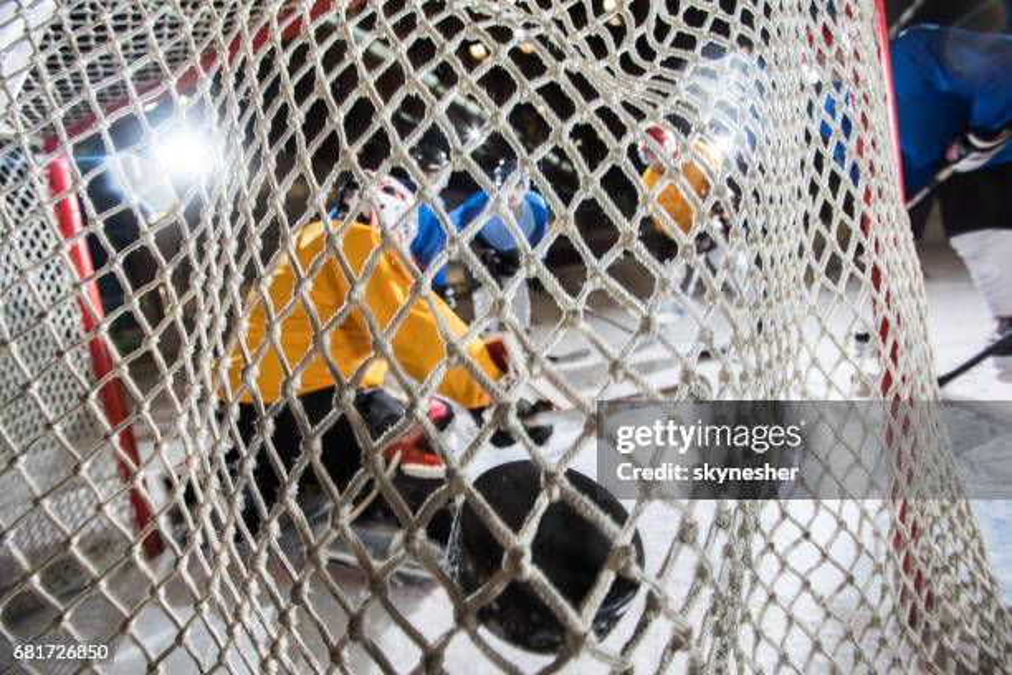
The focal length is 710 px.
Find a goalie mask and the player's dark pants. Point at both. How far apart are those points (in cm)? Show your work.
Goalie mask: at (394, 209), depth ≈ 306.1 cm
Player's dark pants: at (329, 442), depth ≈ 270.0 cm
Gap across the image ≈ 97.1 cm
Depth gap = 306.1 - 270.0 = 36.1 cm
Distance = √(gap across the image² + depth gap²) = √(97.1² + 36.1²) = 103.6 cm
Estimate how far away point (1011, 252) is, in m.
3.508
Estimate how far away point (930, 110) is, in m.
3.384
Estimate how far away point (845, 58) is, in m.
1.879
